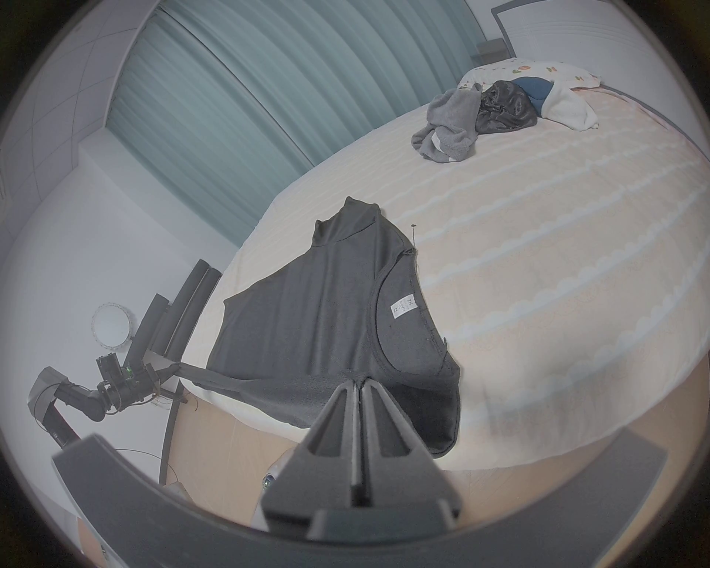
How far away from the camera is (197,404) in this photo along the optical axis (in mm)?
1237

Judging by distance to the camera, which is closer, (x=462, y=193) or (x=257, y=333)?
(x=462, y=193)

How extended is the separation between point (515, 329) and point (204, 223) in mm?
2951

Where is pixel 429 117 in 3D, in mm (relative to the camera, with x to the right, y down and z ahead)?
(187, -411, 362)

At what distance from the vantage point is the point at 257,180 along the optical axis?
163.7 centimetres

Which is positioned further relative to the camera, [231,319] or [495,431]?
[231,319]

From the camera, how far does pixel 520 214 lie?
0.195m

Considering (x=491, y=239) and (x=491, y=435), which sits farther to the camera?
(x=491, y=239)

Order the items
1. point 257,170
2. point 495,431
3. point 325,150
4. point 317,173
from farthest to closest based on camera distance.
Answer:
point 257,170 > point 325,150 > point 317,173 > point 495,431

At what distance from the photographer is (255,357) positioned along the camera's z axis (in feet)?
1.133

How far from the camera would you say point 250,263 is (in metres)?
0.708

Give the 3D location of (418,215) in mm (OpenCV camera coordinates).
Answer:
(109, -117, 308)

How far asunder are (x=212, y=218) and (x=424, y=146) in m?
2.651

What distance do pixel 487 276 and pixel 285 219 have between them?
31.01 inches

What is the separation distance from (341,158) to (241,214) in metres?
1.650

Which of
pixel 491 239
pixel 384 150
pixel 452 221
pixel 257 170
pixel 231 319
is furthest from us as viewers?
pixel 257 170

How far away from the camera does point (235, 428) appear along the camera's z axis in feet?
2.788

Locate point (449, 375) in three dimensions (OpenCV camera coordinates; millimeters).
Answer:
(87, 85, 155)

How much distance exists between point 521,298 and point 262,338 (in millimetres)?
426

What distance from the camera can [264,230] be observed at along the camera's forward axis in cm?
91.8

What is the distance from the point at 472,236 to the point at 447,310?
0.112 m

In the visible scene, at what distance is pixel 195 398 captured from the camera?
1318mm

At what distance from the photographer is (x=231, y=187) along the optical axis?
1705mm
